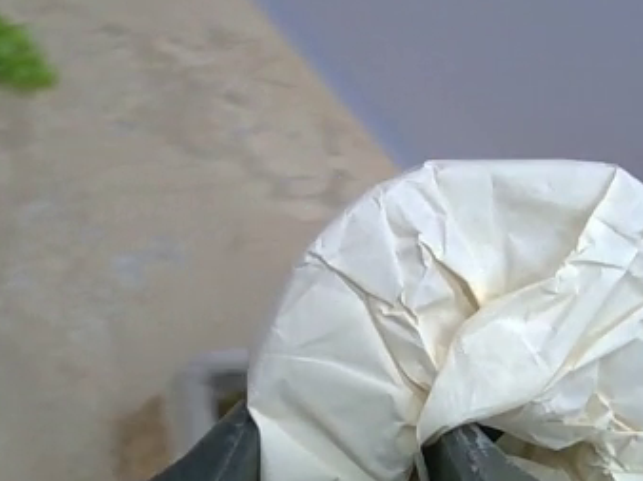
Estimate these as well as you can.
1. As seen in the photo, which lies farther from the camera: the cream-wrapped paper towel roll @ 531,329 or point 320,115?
Point 320,115
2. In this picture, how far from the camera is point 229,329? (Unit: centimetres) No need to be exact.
About 60 cm
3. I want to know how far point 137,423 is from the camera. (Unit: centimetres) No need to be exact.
About 54 cm
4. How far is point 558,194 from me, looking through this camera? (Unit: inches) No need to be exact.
About 5 in
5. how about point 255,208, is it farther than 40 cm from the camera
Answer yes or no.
Yes
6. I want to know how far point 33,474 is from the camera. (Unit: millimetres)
About 493 mm
